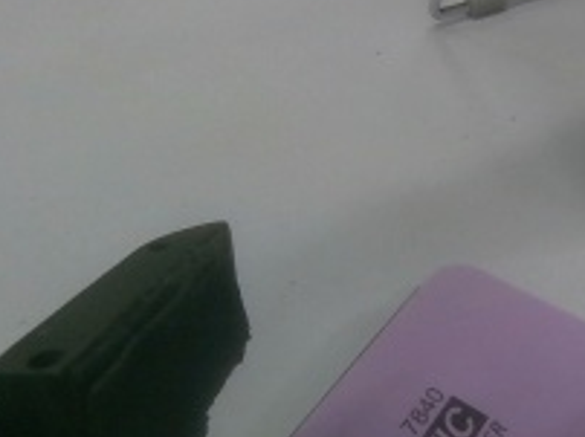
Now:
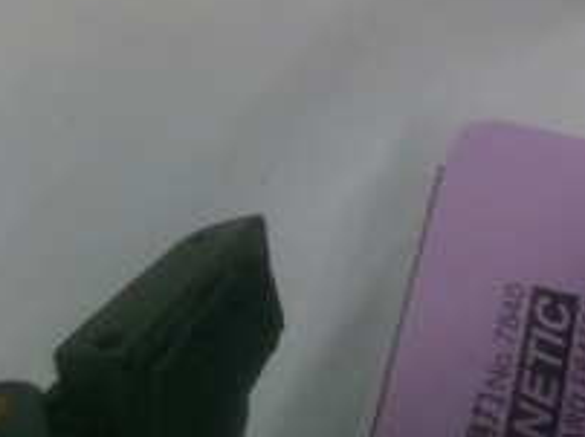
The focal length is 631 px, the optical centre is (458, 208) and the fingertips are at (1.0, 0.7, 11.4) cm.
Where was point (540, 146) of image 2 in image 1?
[503, 294]
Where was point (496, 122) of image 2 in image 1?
[474, 270]
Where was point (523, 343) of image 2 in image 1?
out of view
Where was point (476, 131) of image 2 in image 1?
[454, 271]
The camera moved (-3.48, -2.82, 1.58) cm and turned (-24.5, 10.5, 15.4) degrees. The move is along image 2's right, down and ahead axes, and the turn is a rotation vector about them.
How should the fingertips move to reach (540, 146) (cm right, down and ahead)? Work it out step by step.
In image 1: (503, 294)
Lens distortion: small
With the camera's turn undone = (503, 294) rotated by (24.5, -10.5, -15.4) degrees = (370, 21)
Shift in x = 370 - 540 = -170 px
Pixels from centre = 370 - 458 = -88 px
Depth = (focal length × move right - pixels from centre × move ahead) / shift = (631 × (-3.48) - (-88) × 1.58) / (-170) = (-2195.88 - (-139.04)) / (-170) = -2056.84 / (-170) = 12.1 cm
Right of the camera = (x - centre x) × depth / focal length = (540 - 458) × 12.1 / 631 = 1.6 cm
Down from the camera = (y - centre y) × depth / focal length = (146 - 208) × 12.1 / 631 = -1.2 cm
Offset = (right, down, depth) - fingertips = (1.6, -1.2, 12.1) - (1.0, 0.7, 11.4) = (0.6, -1.9, 0.7) cm
If I closed now, would that point be between the fingertips? maybe
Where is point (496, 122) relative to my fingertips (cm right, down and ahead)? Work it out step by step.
In image 1: (474, 270)
Lens distortion: small
With the camera's turn undone = (474, 270) rotated by (24.5, -10.5, -15.4) degrees = (334, 3)
Shift in x = 334 - 496 = -162 px
Pixels from centre = 334 - 458 = -124 px
Depth = (focal length × move right - pixels from centre × move ahead) / shift = (631 × (-3.48) - (-124) × 1.58) / (-162) = (-2195.88 - (-195.92)) / (-162) = -1999.96 / (-162) = 12.3 cm
Right of the camera = (x - centre x) × depth / focal length = (496 - 458) × 12.3 / 631 = 0.7 cm
Down from the camera = (y - centre y) × depth / focal length = (122 - 208) × 12.3 / 631 = -1.7 cm
Offset = (right, down, depth) - fingertips = (0.7, -1.7, 12.3) - (1.0, 0.7, 11.4) = (-0.3, -2.4, 0.9) cm
If I closed now, would that point be between the fingertips? no
